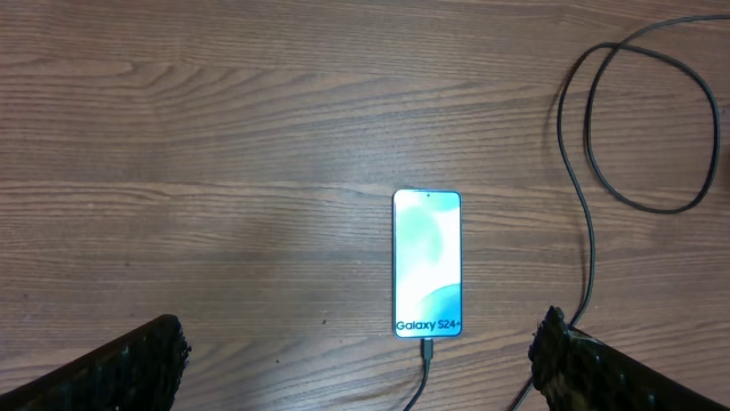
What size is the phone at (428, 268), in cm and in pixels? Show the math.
Actual size: about 15.7 cm
Edge pixels: (428, 190), (428, 337)
Size in the image = 337 - 190 = 147 px
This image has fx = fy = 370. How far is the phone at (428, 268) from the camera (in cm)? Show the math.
Distance from the camera = focal length * actual size / size in the image = 370 * 15.7 / 147 = 39.5 cm
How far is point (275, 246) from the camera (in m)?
0.39
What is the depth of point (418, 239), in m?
0.40
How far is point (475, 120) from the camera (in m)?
0.42
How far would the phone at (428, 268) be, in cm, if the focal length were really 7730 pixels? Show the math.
Distance from the camera = focal length * actual size / size in the image = 7730 * 15.7 / 147 = 825.6 cm
